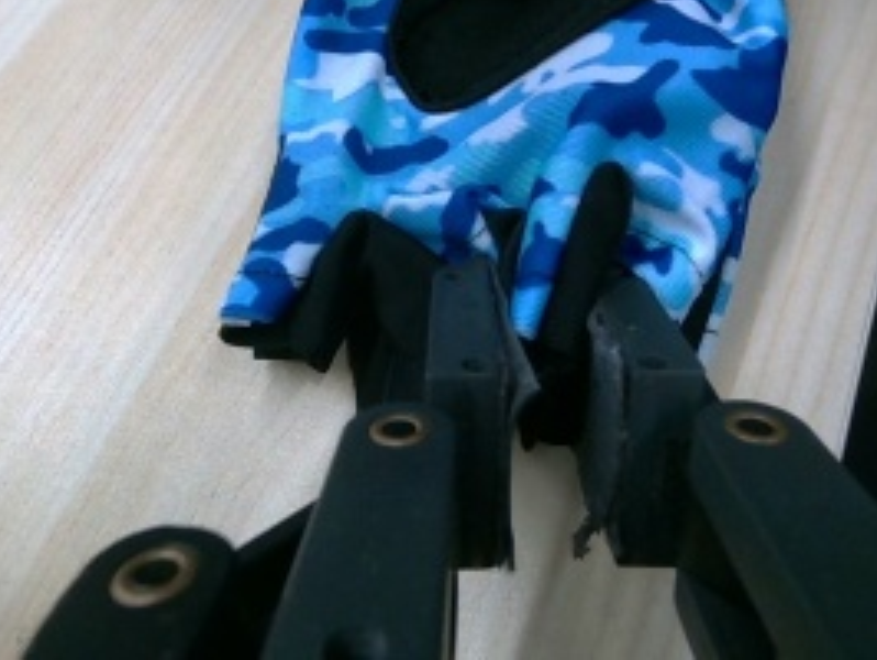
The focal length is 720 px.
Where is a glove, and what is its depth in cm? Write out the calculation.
Pixel: (483, 84)
Edges: (281, 110), (773, 110)
Apparent span = 773 - 281 = 492 px
Real span ≈ 7.3 cm
Distance = focal length * real span / apparent span = 720 * 7.3 / 492 = 10.7 cm
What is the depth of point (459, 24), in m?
0.108
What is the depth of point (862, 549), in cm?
5.1
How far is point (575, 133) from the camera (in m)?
0.091
